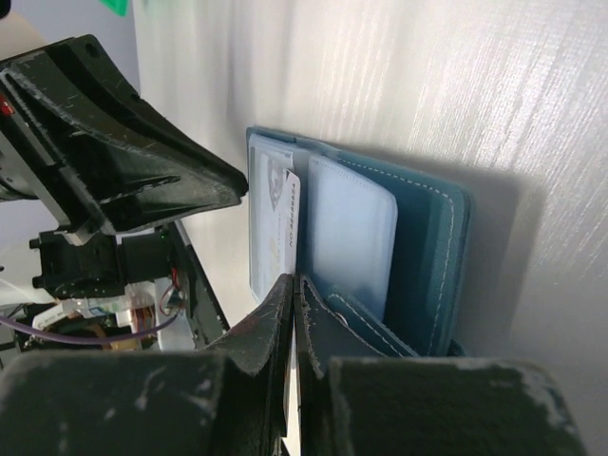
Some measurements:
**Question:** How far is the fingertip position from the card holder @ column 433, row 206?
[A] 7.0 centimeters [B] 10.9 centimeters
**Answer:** A

